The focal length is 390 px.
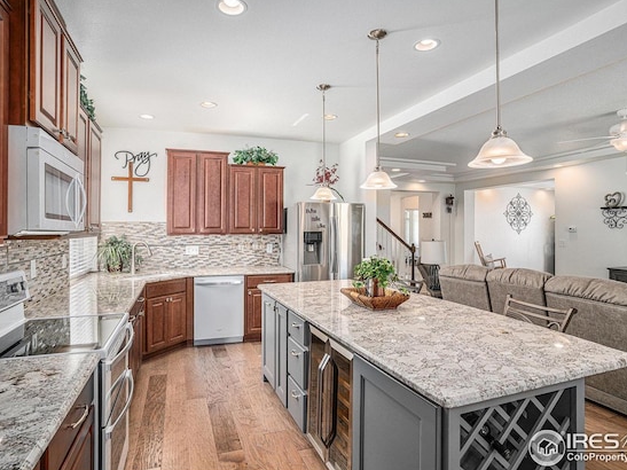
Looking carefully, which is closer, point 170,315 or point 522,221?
point 170,315

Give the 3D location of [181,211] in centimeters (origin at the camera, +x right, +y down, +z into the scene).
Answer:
(-155, -27, 448)

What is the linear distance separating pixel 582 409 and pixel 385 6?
7.10 feet

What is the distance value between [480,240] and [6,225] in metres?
9.04

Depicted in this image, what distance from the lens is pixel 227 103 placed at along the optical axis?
3806 millimetres

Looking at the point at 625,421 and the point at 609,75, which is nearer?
the point at 625,421

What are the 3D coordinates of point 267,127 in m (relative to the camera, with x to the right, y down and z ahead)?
(-0.56, -1.30, 4.70)

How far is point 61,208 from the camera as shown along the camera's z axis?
181cm

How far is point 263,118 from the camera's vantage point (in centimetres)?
430

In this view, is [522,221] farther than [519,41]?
Yes

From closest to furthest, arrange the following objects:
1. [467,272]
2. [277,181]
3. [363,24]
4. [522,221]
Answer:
[363,24]
[467,272]
[277,181]
[522,221]

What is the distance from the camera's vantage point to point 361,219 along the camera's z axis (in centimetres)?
483

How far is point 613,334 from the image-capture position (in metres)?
2.73

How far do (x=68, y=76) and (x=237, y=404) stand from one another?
8.05 ft

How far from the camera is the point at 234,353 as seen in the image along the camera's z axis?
4157 mm

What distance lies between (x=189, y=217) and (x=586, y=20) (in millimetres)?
3894

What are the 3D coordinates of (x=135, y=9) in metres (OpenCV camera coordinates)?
(-1.02, -1.29, 2.21)

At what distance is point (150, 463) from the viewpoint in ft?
7.16

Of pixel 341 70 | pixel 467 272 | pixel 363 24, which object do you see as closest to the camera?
pixel 363 24

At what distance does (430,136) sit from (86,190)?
4469mm

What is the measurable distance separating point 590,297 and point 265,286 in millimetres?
2478

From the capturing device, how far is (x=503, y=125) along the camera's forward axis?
16.3 feet

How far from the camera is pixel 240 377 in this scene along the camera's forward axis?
348 cm
